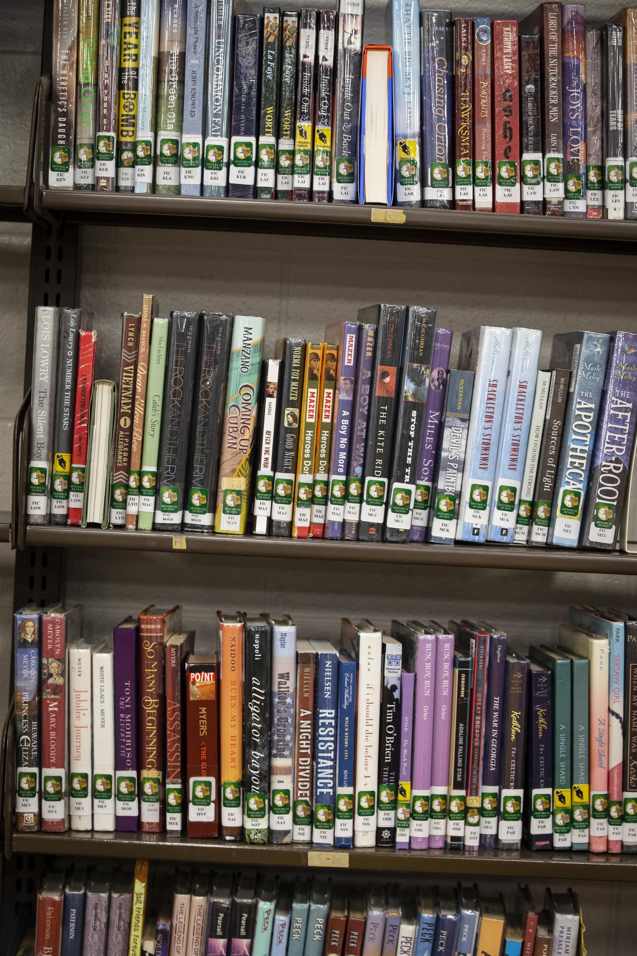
The real-world length of the purple book @ (422, 722) comes to approximately 224 mm.
In the real scene, the red book @ (153, 713) and the black book @ (381, 416) are separated by 370 mm, point to point.
